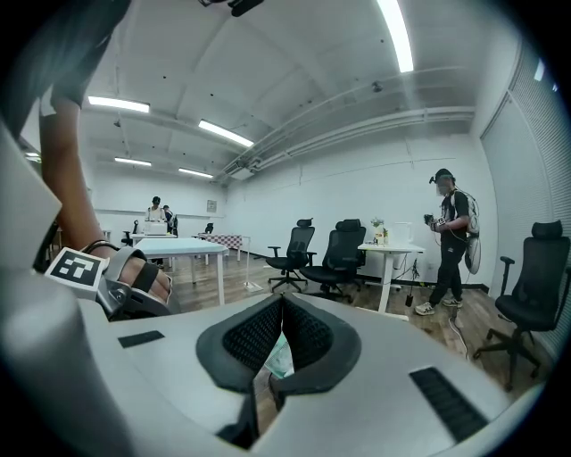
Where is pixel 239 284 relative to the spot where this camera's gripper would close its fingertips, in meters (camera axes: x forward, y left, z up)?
(1.958, 0.711, -0.879)

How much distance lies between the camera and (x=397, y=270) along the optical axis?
183.6 centimetres

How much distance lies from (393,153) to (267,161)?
2833 millimetres

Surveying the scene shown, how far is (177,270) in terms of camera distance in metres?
2.387

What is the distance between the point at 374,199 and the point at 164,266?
4607 millimetres

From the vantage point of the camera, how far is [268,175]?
4123 mm

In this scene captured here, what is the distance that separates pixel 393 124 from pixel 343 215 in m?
1.868

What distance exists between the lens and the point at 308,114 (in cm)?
245.4

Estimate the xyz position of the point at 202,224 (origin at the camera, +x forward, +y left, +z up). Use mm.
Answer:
(5278, 3432, 131)

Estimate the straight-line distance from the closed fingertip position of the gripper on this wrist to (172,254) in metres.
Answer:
1.190

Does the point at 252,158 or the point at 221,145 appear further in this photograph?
the point at 252,158

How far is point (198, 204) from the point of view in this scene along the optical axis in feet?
16.635

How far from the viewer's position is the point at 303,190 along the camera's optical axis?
126.12 inches

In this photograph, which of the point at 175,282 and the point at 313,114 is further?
the point at 313,114

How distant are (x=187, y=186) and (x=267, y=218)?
369.7 centimetres

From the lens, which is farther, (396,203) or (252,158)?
(252,158)

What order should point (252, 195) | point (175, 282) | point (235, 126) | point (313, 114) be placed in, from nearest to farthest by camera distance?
point (175, 282) < point (313, 114) < point (235, 126) < point (252, 195)

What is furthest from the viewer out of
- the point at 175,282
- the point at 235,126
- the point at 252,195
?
the point at 252,195

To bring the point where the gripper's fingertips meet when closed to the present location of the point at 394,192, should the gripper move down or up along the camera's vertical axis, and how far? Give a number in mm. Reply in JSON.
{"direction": "up", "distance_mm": 658}

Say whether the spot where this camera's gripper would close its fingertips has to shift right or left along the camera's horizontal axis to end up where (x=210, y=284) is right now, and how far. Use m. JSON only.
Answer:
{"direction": "left", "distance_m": 1.206}

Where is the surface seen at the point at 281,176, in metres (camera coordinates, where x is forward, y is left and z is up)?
(3.732, 0.053, 1.472)

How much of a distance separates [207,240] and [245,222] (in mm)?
1926

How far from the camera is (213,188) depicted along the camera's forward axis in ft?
18.041

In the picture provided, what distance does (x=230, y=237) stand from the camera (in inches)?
133.50

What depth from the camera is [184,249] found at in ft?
3.162

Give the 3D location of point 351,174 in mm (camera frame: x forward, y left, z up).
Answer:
(2439, -1357, 1064)

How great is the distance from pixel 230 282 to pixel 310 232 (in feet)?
5.171
